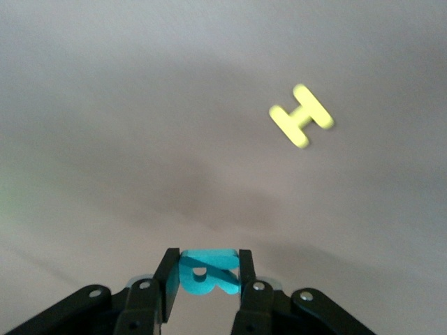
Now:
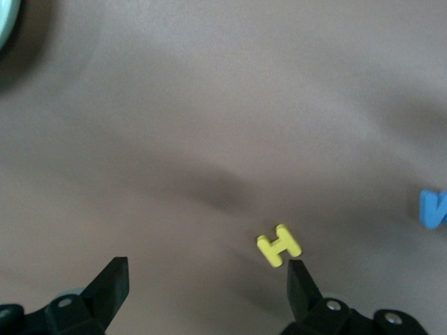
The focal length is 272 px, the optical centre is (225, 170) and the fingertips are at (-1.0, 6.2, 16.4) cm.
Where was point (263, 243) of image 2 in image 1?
[279, 114]
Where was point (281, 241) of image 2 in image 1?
[302, 107]
